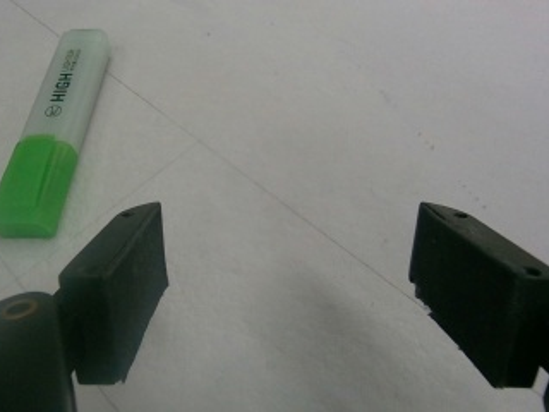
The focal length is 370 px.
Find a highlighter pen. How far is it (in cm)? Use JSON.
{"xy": [24, 213], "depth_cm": 13.8}
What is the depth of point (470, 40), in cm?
22.1
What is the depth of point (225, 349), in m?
0.126
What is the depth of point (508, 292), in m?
0.068
